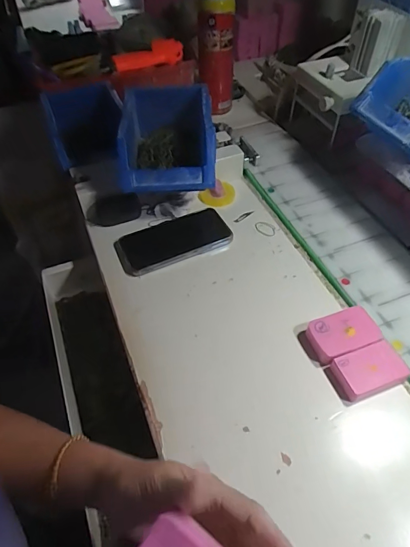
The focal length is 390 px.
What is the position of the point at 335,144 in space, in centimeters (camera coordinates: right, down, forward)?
(20.9, -20.5, 62.7)

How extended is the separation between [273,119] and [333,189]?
23.5 centimetres

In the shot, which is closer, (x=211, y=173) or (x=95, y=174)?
(x=211, y=173)

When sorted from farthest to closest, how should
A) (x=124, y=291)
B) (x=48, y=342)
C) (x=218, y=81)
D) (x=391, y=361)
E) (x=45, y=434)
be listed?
1. (x=48, y=342)
2. (x=218, y=81)
3. (x=124, y=291)
4. (x=391, y=361)
5. (x=45, y=434)

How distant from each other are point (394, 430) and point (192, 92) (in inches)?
24.92

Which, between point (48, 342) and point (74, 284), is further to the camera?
point (48, 342)

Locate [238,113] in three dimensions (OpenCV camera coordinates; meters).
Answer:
(0.068, -0.330, 0.809)

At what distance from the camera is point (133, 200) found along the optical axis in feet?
1.899

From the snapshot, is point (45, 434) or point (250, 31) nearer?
point (45, 434)

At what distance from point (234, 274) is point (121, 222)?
189mm

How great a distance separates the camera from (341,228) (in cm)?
54.4

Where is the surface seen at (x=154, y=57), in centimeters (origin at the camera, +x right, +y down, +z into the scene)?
(-9.6, -41.2, 74.6)

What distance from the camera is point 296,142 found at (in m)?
0.680

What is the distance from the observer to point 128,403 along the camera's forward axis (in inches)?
20.46

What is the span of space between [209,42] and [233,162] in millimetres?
259

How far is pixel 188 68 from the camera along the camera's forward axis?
0.737m

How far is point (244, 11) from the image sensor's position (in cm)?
89.0

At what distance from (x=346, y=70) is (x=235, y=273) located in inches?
15.85

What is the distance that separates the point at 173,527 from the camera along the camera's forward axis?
0.232 metres

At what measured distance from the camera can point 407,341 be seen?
1.411 feet

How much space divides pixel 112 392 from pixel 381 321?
35.0 centimetres

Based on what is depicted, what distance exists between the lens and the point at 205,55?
72.4cm

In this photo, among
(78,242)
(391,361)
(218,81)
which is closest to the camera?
(391,361)
